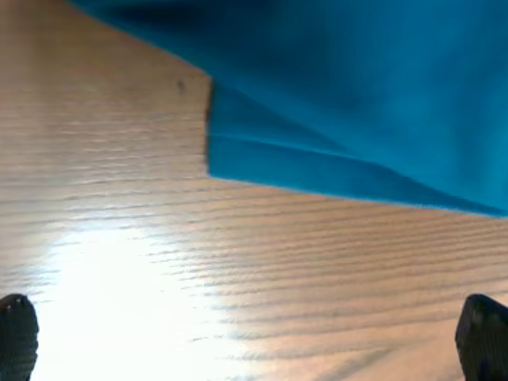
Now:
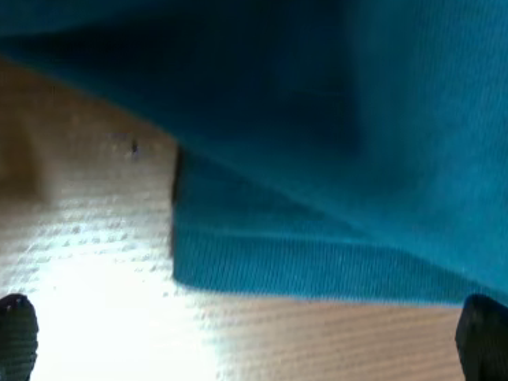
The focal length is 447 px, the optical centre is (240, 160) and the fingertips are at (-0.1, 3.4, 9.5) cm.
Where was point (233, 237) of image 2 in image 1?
[247, 144]
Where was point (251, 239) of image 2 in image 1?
[262, 144]
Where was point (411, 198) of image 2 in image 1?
[365, 115]
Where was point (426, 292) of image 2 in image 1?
[390, 194]
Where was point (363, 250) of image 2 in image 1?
[341, 159]
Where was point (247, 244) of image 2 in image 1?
[260, 148]
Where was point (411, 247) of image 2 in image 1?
[374, 156]
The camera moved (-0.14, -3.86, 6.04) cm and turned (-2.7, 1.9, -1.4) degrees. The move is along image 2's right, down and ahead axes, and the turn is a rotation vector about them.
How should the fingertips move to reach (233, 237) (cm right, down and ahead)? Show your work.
In image 1: (247, 144)
Lens distortion: small
Without the rotation = (247, 144) rotated by (2.7, -1.9, 1.4) degrees = (233, 123)
Parallax in y = 123 - 237 = -114 px
Pixels from centre = 123 - 160 = -37 px
Depth = (focal length × move down - pixels from centre × move ahead) / parallax = (447 × (-3.86) - (-37) × 6.04) / (-114) = (-1725.42 - (-223.48)) / (-114) = -1501.94 / (-114) = 13.2 cm
Right of the camera = (x - centre x) × depth / focal length = (233 - 240) × 13.2 / 447 = -0.2 cm
Down from the camera = (y - centre y) × depth / focal length = (237 - 160) × 13.2 / 447 = 2.3 cm
Offset = (right, down, depth) - fingertips = (-0.2, 2.3, 13.2) - (-0.1, 3.4, 9.5) = (-0.1, -1.1, 3.7) cm
Between the fingers? no
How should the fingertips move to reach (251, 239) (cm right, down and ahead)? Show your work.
In image 1: (262, 144)
Lens distortion: small
Without the rotation = (262, 144) rotated by (2.7, -1.9, 1.4) degrees = (248, 123)
Parallax in y = 123 - 239 = -116 px
Pixels from centre = 123 - 160 = -37 px
Depth = (focal length × move down - pixels from centre × move ahead) / parallax = (447 × (-3.86) - (-37) × 6.04) / (-116) = (-1725.42 - (-223.48)) / (-116) = -1501.94 / (-116) = 12.9 cm
Right of the camera = (x - centre x) × depth / focal length = (251 - 240) × 12.9 / 447 = 0.3 cm
Down from the camera = (y - centre y) × depth / focal length = (239 - 160) × 12.9 / 447 = 2.3 cm
Offset = (right, down, depth) - fingertips = (0.3, 2.3, 12.9) - (-0.1, 3.4, 9.5) = (0.4, -1.1, 3.4) cm
Between the fingers? no
